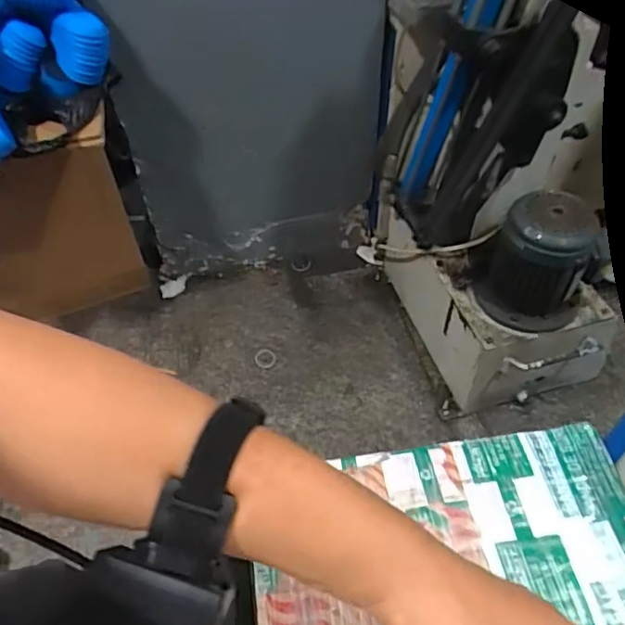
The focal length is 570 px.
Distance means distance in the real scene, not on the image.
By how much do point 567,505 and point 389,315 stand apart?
102.9cm

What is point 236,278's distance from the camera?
5.303 feet

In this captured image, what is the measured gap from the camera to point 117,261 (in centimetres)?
157.0

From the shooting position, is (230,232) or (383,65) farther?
(230,232)

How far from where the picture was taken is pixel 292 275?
1.618 metres

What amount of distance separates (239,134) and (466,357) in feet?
2.413

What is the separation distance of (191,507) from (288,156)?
1255 millimetres

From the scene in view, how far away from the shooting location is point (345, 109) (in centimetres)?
136.2

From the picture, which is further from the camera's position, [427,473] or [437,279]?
[437,279]

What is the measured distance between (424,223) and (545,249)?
0.222 metres

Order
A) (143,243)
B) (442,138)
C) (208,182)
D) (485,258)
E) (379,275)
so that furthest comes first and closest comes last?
(143,243)
(379,275)
(208,182)
(485,258)
(442,138)

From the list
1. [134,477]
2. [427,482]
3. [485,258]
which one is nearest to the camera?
[134,477]

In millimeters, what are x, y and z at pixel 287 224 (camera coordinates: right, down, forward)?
(-67, -239, 1548)

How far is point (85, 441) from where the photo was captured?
0.259 meters

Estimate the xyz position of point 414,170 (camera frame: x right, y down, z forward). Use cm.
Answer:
(20.4, -28.3, 112.9)

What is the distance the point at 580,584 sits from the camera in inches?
17.09

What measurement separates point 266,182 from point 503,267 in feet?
2.063

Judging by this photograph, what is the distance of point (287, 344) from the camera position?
1.453m

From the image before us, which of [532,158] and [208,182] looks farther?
[208,182]

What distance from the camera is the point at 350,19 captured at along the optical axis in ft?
3.985

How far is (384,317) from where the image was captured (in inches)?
58.71

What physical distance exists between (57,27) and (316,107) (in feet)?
1.885

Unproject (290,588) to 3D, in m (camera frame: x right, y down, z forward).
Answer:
(-0.017, 0.213, 0.438)
